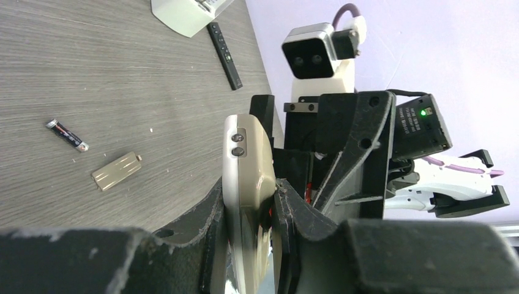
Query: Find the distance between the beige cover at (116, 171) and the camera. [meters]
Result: roughly 0.307 m
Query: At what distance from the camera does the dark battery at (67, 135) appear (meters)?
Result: roughly 0.263 m
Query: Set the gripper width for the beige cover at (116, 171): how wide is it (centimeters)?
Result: roughly 2.5 cm
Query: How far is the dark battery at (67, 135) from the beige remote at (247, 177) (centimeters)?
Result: roughly 25.1 cm
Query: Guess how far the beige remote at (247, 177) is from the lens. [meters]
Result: roughly 0.100 m
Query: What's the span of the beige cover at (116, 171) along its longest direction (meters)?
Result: roughly 0.060 m
